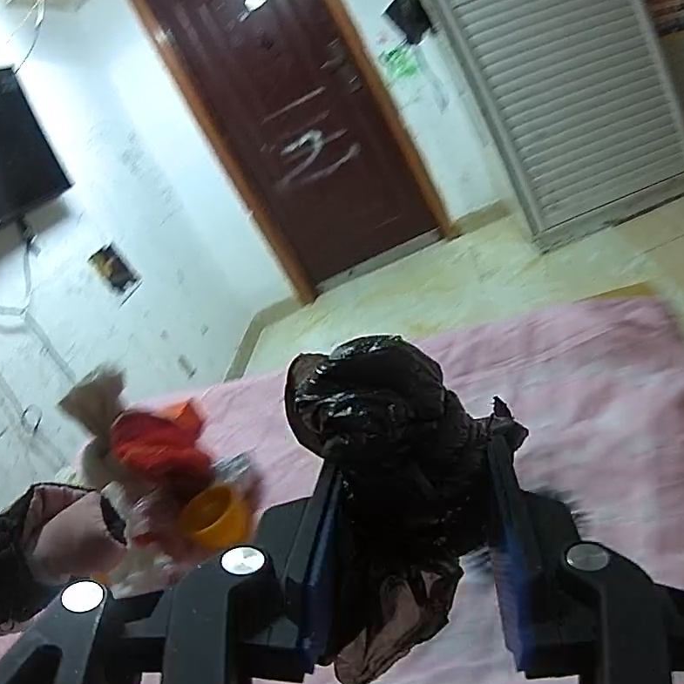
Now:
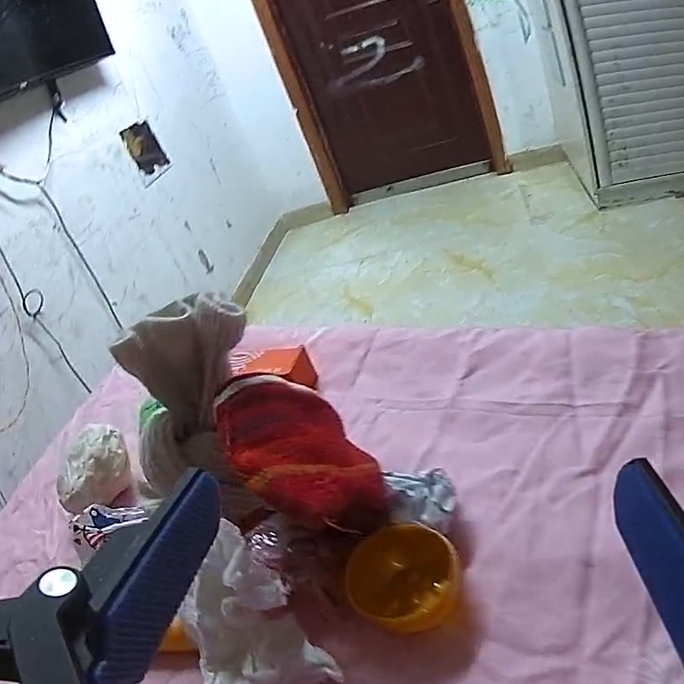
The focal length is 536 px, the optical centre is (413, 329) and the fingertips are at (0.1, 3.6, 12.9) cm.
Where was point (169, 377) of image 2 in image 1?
[95, 420]
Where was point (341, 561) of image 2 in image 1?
[180, 511]
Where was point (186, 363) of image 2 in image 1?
[97, 410]
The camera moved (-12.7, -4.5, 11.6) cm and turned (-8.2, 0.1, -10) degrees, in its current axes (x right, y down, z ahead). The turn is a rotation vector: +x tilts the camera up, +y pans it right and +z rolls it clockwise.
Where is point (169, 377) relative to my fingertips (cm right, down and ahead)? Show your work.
In image 1: (95, 420)
Lens distortion: large, but it has little effect on this depth
Corrected for the turn = (95, 420) rotated by (8.2, -0.1, 10) degrees = (92, 287)
Disparity in y = 287 − 377 = -90 px
Pixels from centre = 287 − 329 = -42 px
Depth = (focal length × move down − pixels from centre × move ahead) ÷ disparity = (536 × (-4.5) − (-42) × 11.6) ÷ (-90) = (-2412 − (-487.2)) ÷ (-90) = -1924.8 ÷ (-90) = 21.4 cm
Right of the camera ≈ -10.5 cm
Down from the camera ≈ 2.1 cm
Offset = (right, down, depth) − fingertips = (-10.5, 2.1, 21.4) − (0.1, 3.6, 12.9) = (-10.6, -1.5, 8.5) cm
If I closed now, would that point be between the fingertips? no
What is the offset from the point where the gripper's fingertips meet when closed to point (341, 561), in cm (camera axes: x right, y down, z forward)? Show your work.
In image 1: (180, 511)
Lens distortion: too large to triangulate
Estimated depth ≈ 18.8 cm
Right of the camera ≈ -2.7 cm
Down from the camera ≈ 8.8 cm
Offset = (right, down, depth) − fingertips = (-2.7, 8.8, 18.8) − (0.1, 3.6, 12.9) = (-2.8, 5.2, 5.9) cm
If I closed now, would that point be between the fingertips? no
